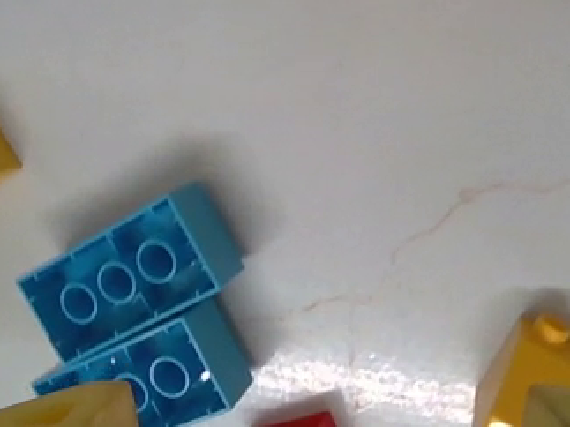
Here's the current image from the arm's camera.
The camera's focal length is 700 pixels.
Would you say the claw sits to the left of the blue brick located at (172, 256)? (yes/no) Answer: No.
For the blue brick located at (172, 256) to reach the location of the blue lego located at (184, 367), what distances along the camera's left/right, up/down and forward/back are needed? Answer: Right: 5 millimetres, down: 33 millimetres, back: 5 millimetres.
